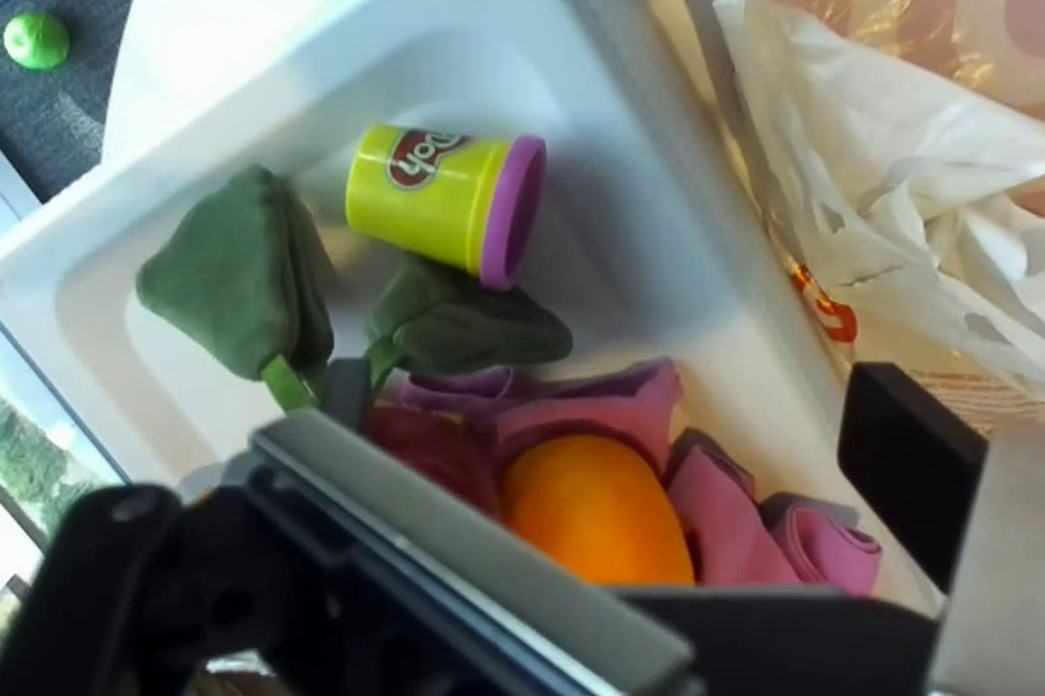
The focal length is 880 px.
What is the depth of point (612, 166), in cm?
29.3
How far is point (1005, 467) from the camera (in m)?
0.115
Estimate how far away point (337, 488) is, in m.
0.106
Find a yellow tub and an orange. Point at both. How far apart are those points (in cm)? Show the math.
Yellow tub: at (427, 203), depth: about 27.3 cm
Orange: at (597, 516), depth: about 28.5 cm
Difference in the image plane: about 11.4 cm
Depth difference = 28.5 - 27.3 = 1.2 cm
Straight-line distance = sqrt(difference in the image plane^2 + depth difference^2) = sqrt(11.4^2 + 1.2^2) = 11.5 cm
